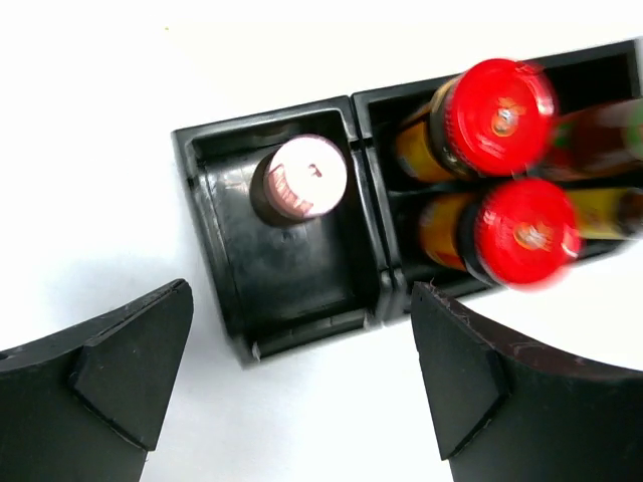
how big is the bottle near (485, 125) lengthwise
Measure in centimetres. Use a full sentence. Taking its longest dimension, the bottle near (485, 125) measures about 9.7 centimetres.
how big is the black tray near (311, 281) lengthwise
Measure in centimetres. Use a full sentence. Taking its longest dimension, the black tray near (311, 281) measures about 17.0 centimetres.
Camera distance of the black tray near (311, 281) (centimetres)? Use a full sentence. The black tray near (311, 281) has a depth from the camera of 34.7 centimetres.
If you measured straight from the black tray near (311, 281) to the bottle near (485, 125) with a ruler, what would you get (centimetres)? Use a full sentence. Going straight from the black tray near (311, 281) to the bottle near (485, 125) covers 19.0 centimetres.
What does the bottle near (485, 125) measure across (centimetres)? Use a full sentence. The width of the bottle near (485, 125) is 6.0 centimetres.
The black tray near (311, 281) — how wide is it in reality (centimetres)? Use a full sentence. To fit around the black tray near (311, 281), the fingers should spread 11.5 centimetres.
